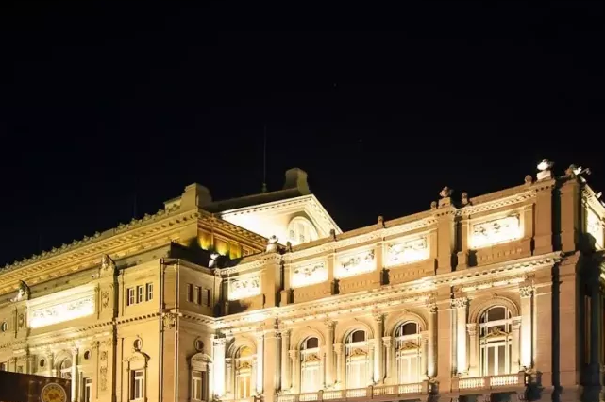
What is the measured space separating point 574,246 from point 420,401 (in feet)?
40.7

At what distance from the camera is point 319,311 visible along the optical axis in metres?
59.2

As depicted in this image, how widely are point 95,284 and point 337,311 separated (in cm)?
2063

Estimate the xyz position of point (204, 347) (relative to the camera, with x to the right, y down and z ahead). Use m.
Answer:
(-6.97, 10.44, 64.18)

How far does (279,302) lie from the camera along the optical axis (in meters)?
61.8

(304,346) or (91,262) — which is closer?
(304,346)

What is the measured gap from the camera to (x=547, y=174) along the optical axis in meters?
50.6

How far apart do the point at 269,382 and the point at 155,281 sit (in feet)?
35.4

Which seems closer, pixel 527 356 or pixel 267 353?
pixel 527 356

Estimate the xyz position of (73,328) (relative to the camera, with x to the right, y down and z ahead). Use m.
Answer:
(-17.61, 9.82, 68.92)

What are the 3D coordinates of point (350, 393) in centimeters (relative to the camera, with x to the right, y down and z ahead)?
(296, 1183, 5591)

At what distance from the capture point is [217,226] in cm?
7093

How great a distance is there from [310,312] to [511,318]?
14.0 meters

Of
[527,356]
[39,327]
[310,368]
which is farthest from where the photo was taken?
[39,327]

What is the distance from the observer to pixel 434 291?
5345 cm

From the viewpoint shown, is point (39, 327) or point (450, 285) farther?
point (39, 327)

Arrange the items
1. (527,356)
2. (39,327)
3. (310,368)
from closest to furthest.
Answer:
1. (527,356)
2. (310,368)
3. (39,327)

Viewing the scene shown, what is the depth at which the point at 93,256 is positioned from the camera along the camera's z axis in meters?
78.8

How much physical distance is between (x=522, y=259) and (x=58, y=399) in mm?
27165

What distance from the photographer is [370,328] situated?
57066 millimetres

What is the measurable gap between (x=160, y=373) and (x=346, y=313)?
13.6 m

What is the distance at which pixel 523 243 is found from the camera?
50.6 meters

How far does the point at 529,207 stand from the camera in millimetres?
51023
